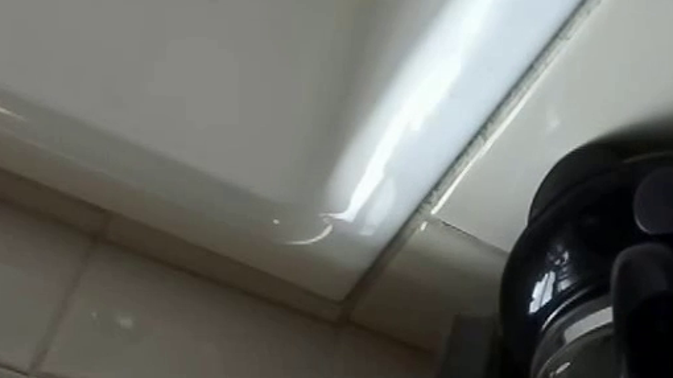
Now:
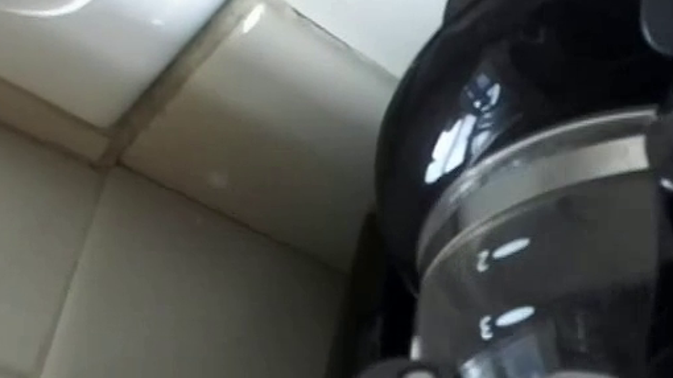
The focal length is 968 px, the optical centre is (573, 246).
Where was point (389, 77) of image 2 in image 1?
[504, 253]
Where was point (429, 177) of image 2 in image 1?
[532, 310]
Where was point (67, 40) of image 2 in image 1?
[316, 254]
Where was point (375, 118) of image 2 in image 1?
[497, 279]
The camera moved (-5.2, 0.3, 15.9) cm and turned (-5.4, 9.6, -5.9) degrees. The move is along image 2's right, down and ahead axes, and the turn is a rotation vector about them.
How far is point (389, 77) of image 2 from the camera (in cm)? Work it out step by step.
Same point in image 1: (504, 253)
Lens distortion: small
Without the rotation = (504, 253) rotated by (5.4, -9.6, 5.9) degrees = (341, 145)
Disparity in y = 145 - 77 = 68 px
Pixels from centre = 145 - 246 = -101 px
Depth = (focal length × move down - pixels from centre × move ahead) / disparity = (968 × 0.3 - (-101) × 15.9) / 68 = (290.4 - (-1605.9)) / 68 = 1896.3 / 68 = 27.9 cm
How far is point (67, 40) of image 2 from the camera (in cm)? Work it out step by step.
Same point in image 1: (316, 254)
Lens distortion: small
Without the rotation = (316, 254) rotated by (5.4, -9.6, 5.9) degrees = (136, 123)
Disparity in y = 123 - 40 = 83 px
Pixels from centre = 123 - 246 = -123 px
Depth = (focal length × move down - pixels from centre × move ahead) / disparity = (968 × 0.3 - (-123) × 15.9) / 83 = (290.4 - (-1955.7)) / 83 = 2246.1 / 83 = 27.1 cm
